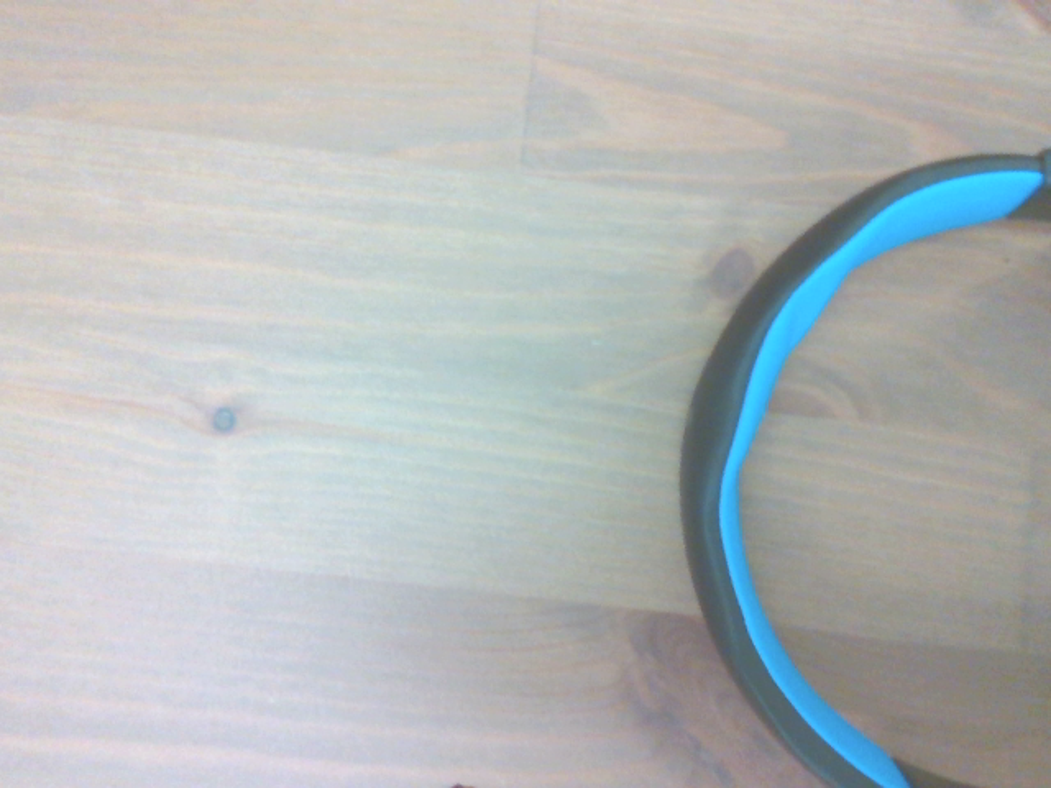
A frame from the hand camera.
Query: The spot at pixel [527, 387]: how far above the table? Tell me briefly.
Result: Measured up from the table, the spot at pixel [527, 387] is at 0.0 cm.
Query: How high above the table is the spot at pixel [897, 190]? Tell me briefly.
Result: Measured up from the table, the spot at pixel [897, 190] is at 3.4 cm.
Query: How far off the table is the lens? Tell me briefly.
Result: The lens's height over the table is 21.6 cm.
